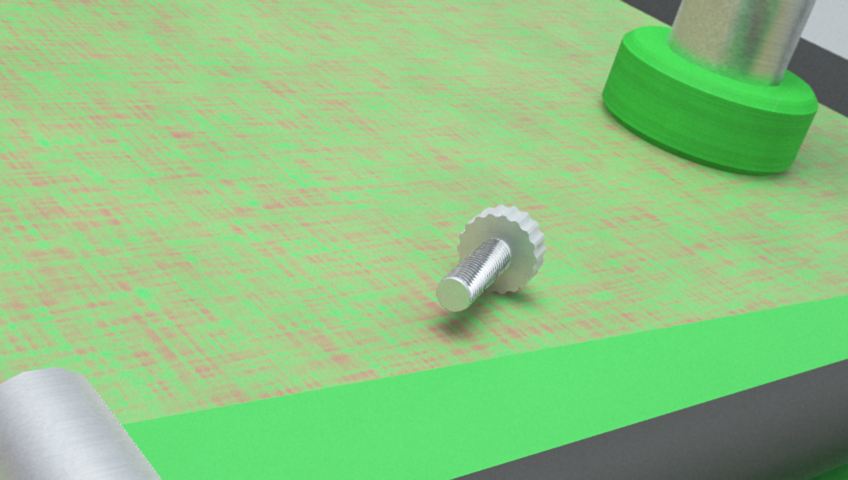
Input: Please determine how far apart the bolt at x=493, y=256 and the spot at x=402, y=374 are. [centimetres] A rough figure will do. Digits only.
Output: 5
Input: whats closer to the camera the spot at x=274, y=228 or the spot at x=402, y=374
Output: spot at x=402, y=374
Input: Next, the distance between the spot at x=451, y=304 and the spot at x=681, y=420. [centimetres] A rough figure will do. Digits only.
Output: 7
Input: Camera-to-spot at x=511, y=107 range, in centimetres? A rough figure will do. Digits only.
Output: 49
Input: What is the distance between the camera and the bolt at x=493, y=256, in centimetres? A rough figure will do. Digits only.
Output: 32
